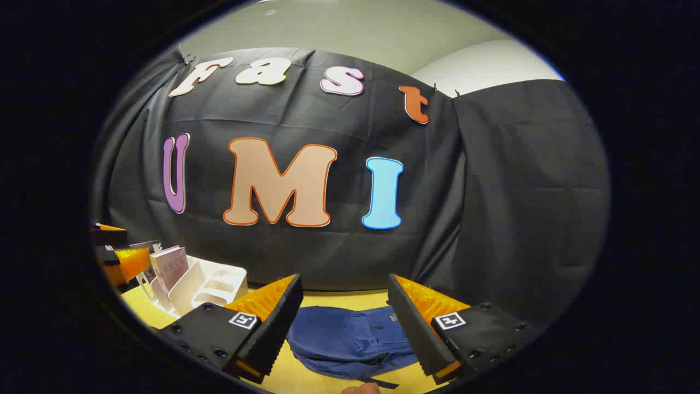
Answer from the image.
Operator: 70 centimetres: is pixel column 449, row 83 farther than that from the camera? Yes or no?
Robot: Yes.
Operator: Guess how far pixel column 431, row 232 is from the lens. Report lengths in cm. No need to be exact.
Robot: 74 centimetres or so.
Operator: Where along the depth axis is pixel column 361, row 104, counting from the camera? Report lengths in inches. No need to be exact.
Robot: About 26 inches.
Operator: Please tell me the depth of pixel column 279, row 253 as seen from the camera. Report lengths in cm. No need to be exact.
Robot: Depth: 55 centimetres.
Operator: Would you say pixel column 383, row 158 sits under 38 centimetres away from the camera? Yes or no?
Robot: No.
